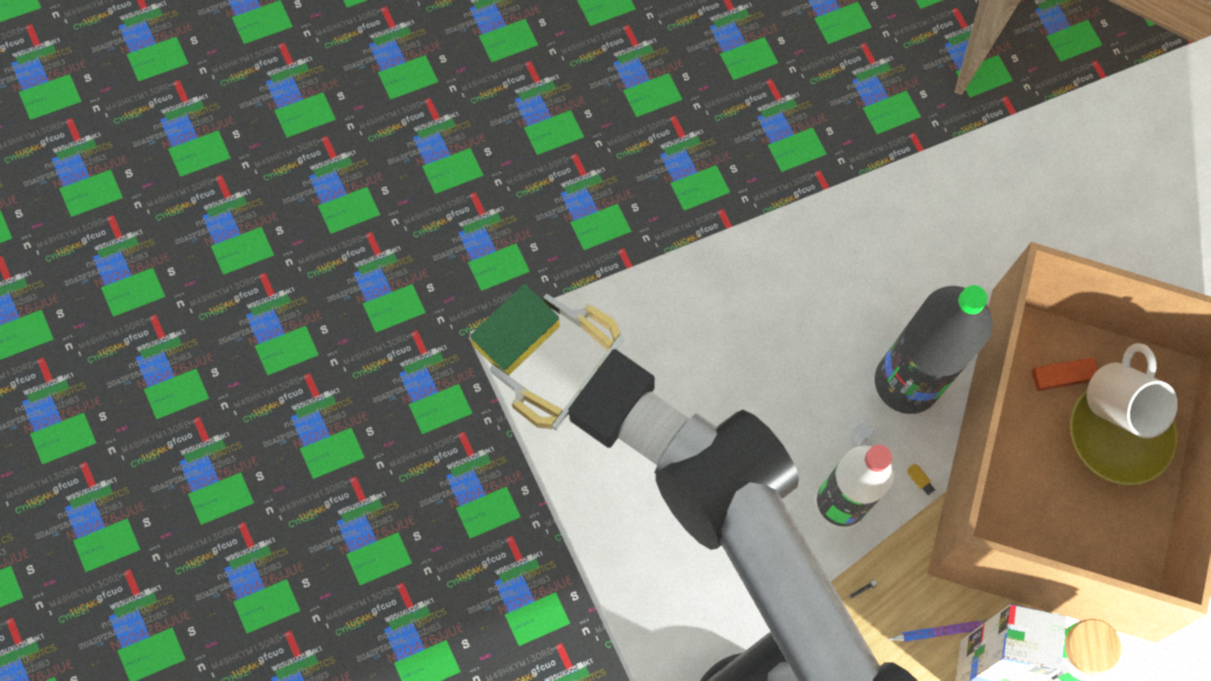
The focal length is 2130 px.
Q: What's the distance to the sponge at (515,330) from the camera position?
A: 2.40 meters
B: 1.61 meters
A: A
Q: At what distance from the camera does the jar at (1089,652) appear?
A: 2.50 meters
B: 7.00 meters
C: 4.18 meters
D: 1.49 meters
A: A
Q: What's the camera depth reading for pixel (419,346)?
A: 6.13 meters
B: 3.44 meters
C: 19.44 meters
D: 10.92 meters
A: B
